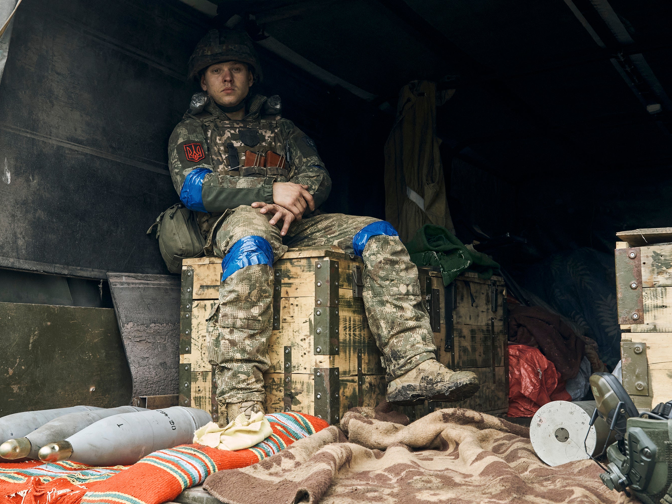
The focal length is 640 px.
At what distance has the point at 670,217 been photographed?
20.6 ft

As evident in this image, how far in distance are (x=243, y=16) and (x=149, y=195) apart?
47.3 inches

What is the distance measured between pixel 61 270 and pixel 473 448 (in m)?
2.00

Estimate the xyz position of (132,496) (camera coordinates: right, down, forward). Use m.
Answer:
(-0.51, 0.61, 1.63)

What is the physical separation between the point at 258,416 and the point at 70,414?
0.67 m

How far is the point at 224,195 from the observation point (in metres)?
3.05

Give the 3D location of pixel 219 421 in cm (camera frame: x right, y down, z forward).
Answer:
(-45, 66, 249)

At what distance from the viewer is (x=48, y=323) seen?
2822 mm

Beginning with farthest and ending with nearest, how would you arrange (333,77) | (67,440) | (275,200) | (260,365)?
(333,77), (275,200), (260,365), (67,440)

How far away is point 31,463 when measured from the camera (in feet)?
7.12

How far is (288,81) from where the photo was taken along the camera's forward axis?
4.38 m

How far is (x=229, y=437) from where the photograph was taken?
6.96ft

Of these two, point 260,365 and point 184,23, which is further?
point 184,23

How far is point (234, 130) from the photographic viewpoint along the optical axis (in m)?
3.40

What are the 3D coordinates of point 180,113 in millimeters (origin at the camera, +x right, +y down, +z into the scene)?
(-882, -787, 3667)

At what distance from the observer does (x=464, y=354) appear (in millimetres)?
3600

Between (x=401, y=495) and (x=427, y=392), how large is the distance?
934 millimetres

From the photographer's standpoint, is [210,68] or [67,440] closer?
[67,440]

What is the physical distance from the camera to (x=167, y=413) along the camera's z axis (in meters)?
2.36

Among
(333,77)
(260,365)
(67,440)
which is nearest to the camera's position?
(67,440)

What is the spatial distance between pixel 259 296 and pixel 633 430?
5.17 ft

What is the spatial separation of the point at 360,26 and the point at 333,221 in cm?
140

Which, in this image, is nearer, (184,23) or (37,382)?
(37,382)
